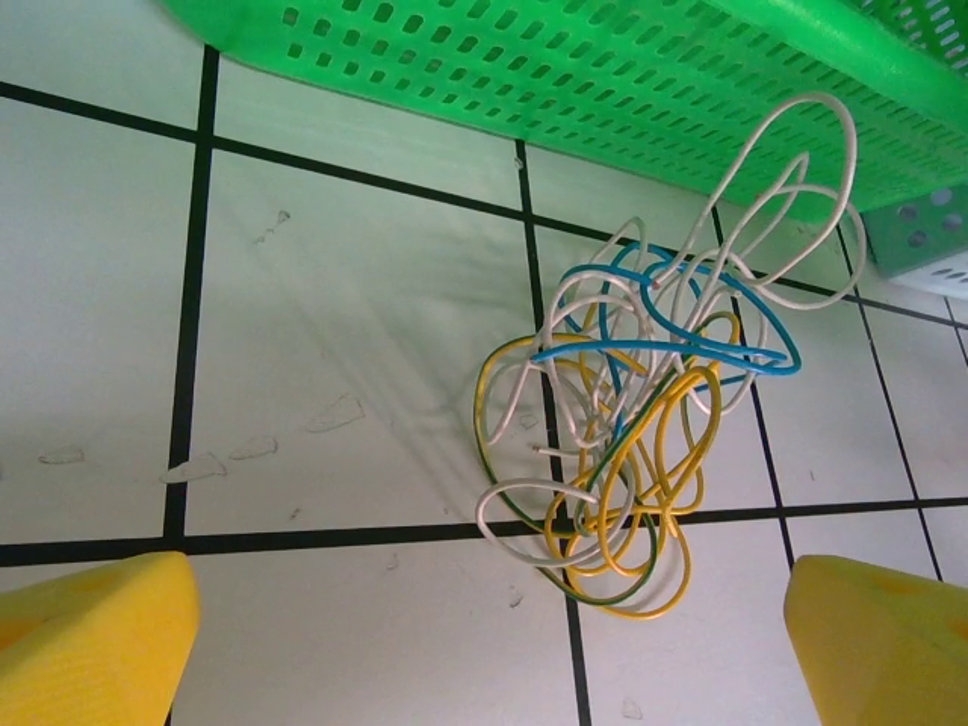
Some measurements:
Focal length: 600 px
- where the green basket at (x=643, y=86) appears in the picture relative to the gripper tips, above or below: above
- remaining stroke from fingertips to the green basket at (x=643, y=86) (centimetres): 11.1
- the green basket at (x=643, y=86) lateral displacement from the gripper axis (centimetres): right: 4.2
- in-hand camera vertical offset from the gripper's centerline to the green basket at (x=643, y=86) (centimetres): up: 6.8
